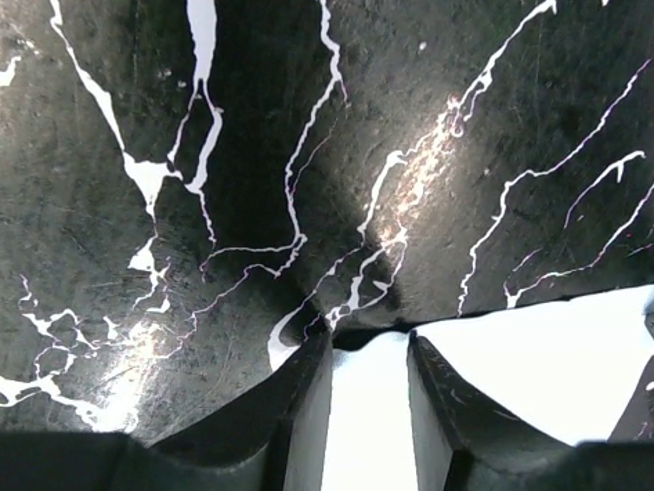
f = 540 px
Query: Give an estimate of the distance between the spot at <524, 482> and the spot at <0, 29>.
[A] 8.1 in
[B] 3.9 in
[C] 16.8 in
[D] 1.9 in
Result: B
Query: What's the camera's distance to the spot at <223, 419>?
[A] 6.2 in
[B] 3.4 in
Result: B
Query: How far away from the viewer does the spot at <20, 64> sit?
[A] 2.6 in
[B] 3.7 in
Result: B
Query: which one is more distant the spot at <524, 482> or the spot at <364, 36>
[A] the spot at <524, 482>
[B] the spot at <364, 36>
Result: B
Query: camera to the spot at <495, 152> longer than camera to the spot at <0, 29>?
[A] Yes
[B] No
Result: A
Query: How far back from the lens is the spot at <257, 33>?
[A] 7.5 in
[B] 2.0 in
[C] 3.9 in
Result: C
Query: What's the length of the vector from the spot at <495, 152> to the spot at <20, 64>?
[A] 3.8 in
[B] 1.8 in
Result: A
